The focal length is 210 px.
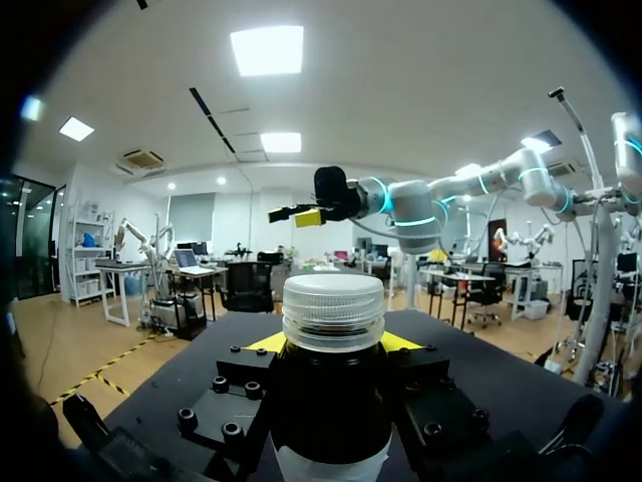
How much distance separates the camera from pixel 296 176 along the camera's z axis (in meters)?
3.446

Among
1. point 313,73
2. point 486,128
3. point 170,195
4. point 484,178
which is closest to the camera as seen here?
point 484,178

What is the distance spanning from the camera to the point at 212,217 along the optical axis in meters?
3.823

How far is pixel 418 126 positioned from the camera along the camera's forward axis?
202.6 centimetres

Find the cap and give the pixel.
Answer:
[333, 302]

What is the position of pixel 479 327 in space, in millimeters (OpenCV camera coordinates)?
(2198, 1167, 2313)

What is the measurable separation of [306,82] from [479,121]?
75.72 inches

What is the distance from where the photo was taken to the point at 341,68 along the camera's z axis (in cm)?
126.6

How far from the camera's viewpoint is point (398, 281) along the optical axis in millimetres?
4071

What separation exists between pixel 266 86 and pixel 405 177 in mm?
2752

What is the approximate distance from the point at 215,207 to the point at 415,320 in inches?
167.56

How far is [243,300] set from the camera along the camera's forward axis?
1.793 meters

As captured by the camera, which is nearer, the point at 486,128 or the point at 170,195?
the point at 486,128

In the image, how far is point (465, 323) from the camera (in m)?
2.577

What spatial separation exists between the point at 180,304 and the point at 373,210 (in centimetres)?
224.2

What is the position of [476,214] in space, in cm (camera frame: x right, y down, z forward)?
(343.4, -73.9, 396.0)

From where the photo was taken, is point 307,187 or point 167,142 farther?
point 307,187

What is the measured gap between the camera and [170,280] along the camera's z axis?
188.3 cm
